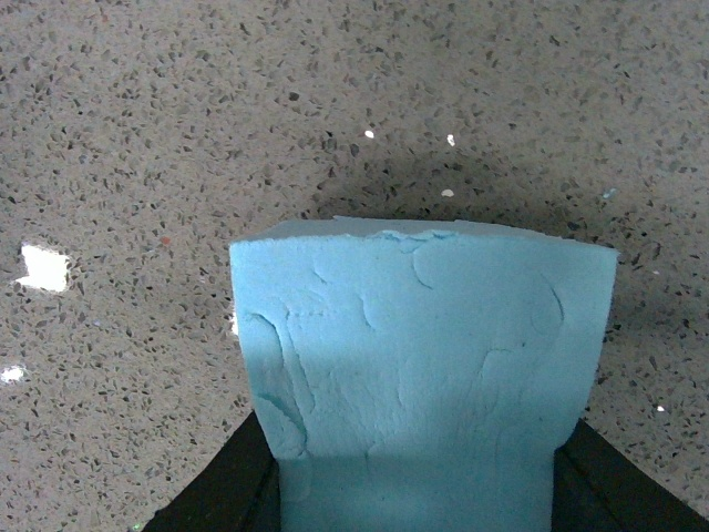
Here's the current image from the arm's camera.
Input: What is the distance between the camera and the surface at column 434, row 379 (centimeters)?
Output: It's about 6.5 centimeters away.
Input: Estimate how far from the lens the surface at column 330, row 417 is. I need it in centimeters.
Output: The camera is 6.7 centimeters from the surface at column 330, row 417.
Input: What's the distance to the surface at column 470, row 57 from the camera position (centimeters)?
Output: It's roughly 12.4 centimeters from the lens.
Input: Could you figure out which of the surface at column 550, row 251 and the surface at column 43, row 53 is farther away?
Output: My answer is the surface at column 43, row 53.
Input: Could you work out the distance between the surface at column 470, row 57 and the surface at column 330, row 417 (centimeters)?
Output: About 10.6 centimeters, straight-line.
Input: distance the surface at column 185, row 73 and the surface at column 550, row 251
I need it in centimeters.
Output: ~11.9 centimeters
Input: depth from camera for the surface at column 185, row 73
I need it in centimeters.
Output: The surface at column 185, row 73 sits about 13.2 centimeters away.
Input: How far away from the viewer does the surface at column 136, row 180 sit (centimeters)?
Output: I'd say 13.7 centimeters.
